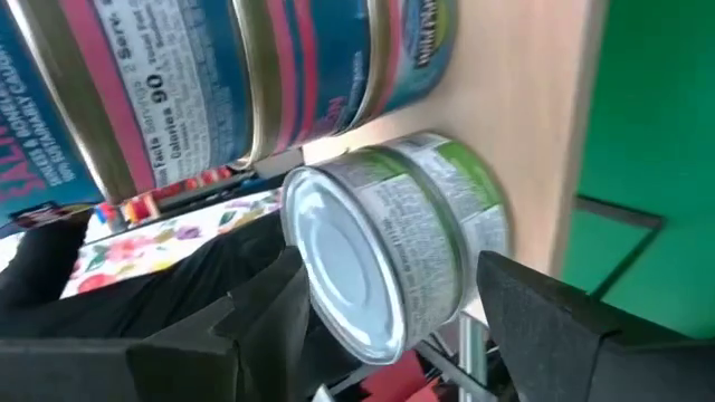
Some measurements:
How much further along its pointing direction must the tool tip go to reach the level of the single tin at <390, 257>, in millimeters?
10 mm
